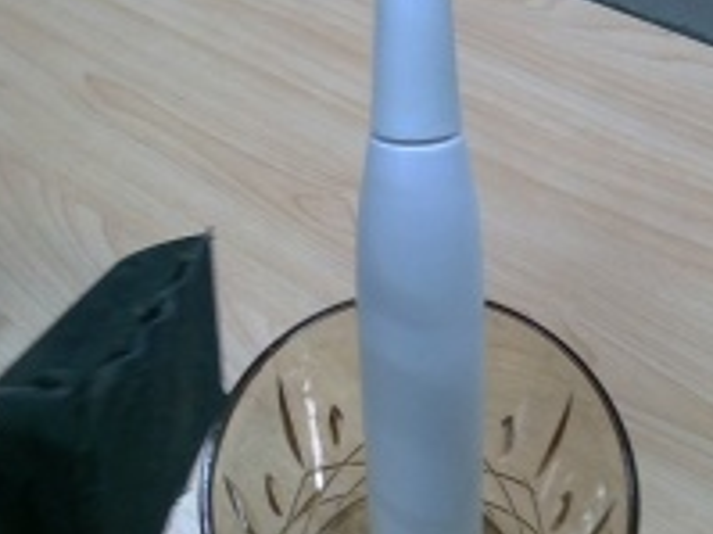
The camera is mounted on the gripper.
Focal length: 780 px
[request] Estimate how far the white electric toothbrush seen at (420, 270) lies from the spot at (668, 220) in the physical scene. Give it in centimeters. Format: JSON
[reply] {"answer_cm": 19.9}
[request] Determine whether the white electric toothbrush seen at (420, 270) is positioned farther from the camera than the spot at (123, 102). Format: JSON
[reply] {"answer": false}
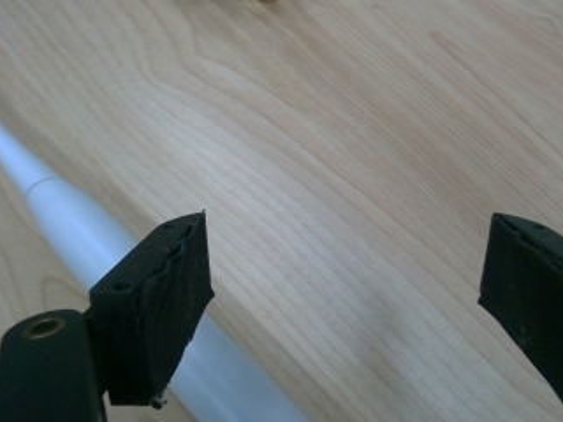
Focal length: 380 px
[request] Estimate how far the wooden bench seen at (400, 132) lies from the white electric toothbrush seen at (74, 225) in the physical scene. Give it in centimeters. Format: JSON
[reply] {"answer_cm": 14.8}
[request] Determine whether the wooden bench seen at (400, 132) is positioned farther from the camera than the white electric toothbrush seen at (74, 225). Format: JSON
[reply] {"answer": true}
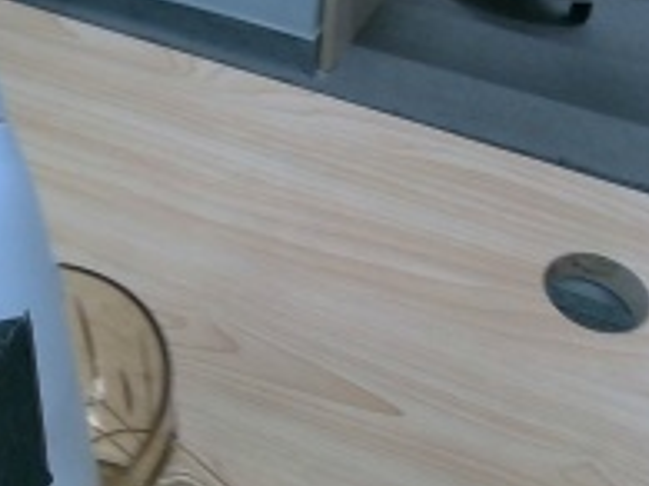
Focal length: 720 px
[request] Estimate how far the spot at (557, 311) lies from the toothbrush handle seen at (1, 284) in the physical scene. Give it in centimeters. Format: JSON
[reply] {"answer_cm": 24.3}
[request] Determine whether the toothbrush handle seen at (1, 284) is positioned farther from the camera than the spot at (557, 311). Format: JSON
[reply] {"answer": false}
